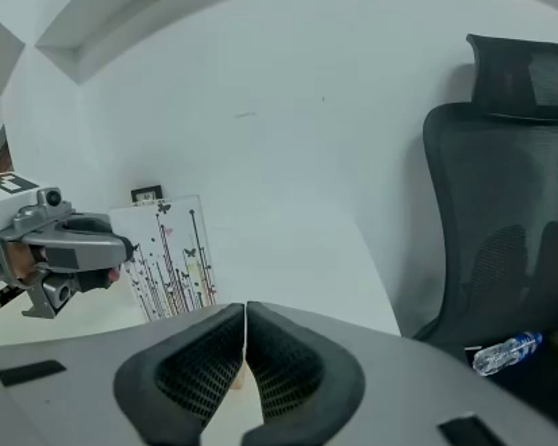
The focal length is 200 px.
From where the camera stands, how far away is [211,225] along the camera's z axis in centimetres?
54.5

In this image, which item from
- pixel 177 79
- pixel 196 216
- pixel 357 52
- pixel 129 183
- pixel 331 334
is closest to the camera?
pixel 331 334

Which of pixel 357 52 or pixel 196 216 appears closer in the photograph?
pixel 196 216

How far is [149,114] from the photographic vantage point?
43.7 centimetres

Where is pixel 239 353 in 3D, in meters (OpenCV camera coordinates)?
(-0.020, 0.074, 0.104)

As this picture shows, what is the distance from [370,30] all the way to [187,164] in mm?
535

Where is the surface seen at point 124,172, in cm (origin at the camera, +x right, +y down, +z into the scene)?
(-48.3, -15.4, 52.0)

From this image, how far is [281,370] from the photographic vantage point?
0.083 meters

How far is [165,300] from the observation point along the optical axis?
16.3 centimetres

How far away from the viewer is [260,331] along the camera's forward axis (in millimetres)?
99

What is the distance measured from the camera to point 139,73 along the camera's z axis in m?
0.389

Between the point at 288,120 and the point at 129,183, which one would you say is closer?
the point at 288,120

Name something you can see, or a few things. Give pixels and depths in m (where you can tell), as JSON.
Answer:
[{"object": "black office chair", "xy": [526, 197]}, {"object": "water bottle", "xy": [507, 353]}, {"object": "card", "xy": [164, 258], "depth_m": 0.150}]

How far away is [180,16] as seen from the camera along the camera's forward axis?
1.042 feet

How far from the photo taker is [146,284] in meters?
0.159

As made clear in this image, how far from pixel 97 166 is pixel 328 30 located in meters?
0.801

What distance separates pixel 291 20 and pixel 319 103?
0.638 feet

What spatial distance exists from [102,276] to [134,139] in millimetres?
486
